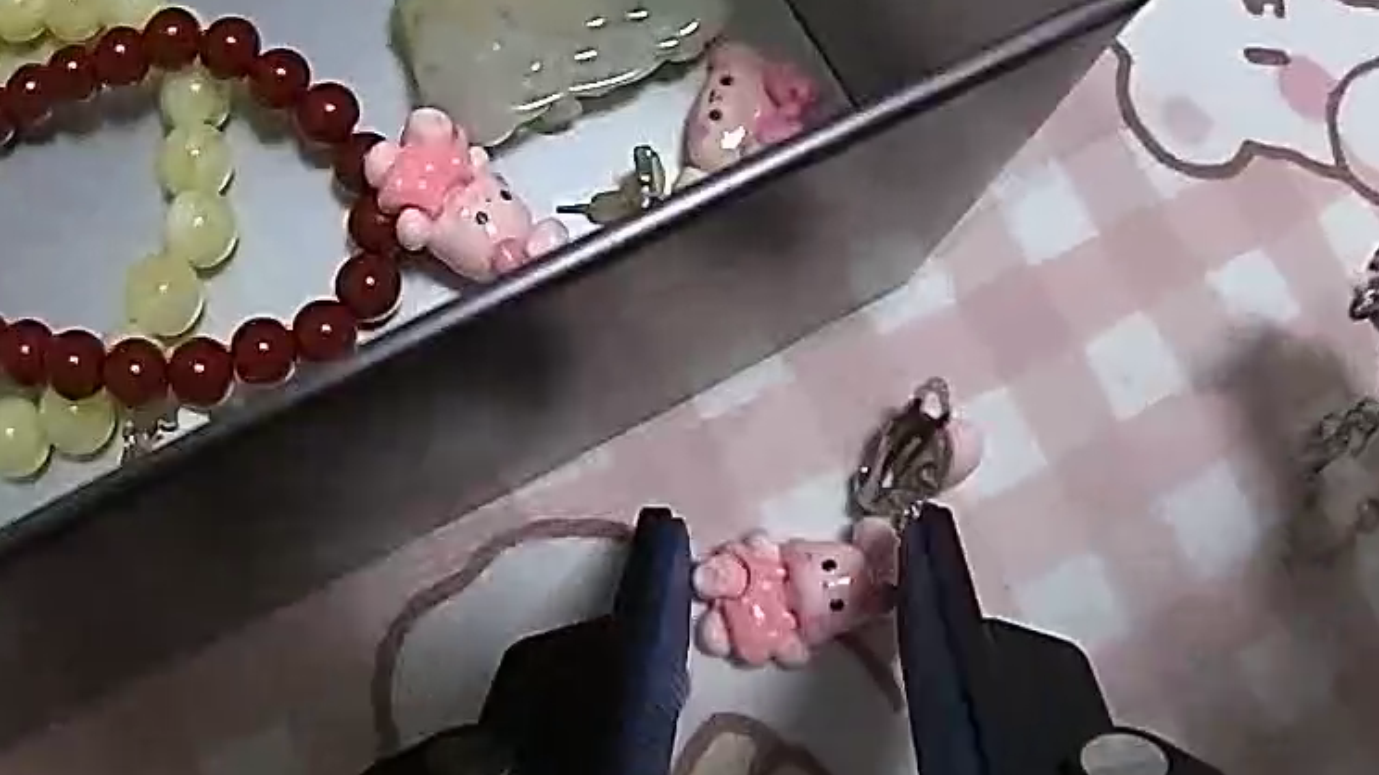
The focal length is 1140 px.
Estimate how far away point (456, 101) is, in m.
0.133
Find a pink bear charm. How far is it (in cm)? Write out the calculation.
Position in the image: (773, 597)
Endpoints: (792, 538), (804, 660)
Size in pixels = √((804 - 792)² + (660 - 538)²) = 123 px
Real size ≈ 1.4 cm
Depth = focal length · real size / size in pixels = 1140 · 1.4 / 123 = 13.0 cm
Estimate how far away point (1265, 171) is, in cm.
16.2
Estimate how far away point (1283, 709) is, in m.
0.135
